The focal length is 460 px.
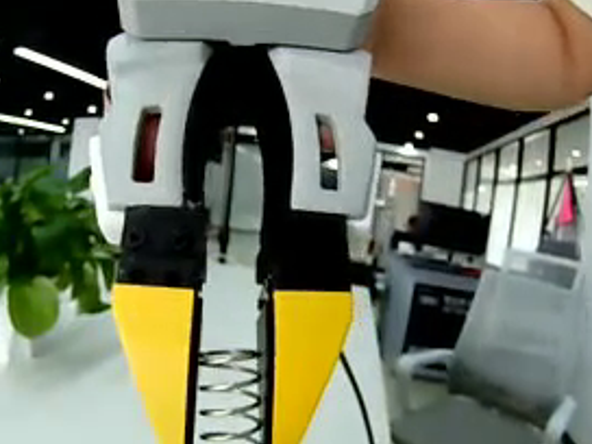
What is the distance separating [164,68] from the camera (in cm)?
12.9

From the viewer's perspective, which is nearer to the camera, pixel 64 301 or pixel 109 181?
pixel 109 181

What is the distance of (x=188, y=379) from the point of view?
0.103 m

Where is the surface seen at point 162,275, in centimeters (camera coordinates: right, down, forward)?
(-3.3, 1.3, 11.1)

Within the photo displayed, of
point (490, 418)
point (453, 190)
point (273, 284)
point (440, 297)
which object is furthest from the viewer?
point (453, 190)

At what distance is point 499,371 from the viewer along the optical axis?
1.557 m

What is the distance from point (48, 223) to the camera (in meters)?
0.532

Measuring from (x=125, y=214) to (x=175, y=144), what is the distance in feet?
0.076

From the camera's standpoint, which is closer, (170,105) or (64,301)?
(170,105)

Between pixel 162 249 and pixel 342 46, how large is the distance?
0.280ft

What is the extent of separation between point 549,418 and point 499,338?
0.367 meters

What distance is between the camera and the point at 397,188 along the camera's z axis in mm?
5788

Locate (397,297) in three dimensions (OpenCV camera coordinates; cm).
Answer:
(68.1, 47.8, 301.1)

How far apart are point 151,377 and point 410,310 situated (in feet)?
9.168

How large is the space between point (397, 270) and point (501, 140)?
11.575ft

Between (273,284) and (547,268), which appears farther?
(547,268)

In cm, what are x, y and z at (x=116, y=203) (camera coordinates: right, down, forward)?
(-4.7, -0.6, 11.6)

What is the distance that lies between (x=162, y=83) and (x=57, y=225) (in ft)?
1.607

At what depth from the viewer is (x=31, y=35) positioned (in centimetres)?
418.8

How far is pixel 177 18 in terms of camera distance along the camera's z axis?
125mm

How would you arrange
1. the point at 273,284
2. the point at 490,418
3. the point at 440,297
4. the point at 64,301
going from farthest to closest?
the point at 440,297 > the point at 490,418 > the point at 64,301 > the point at 273,284

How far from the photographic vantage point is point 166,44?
13.1cm

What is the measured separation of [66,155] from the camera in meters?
5.083
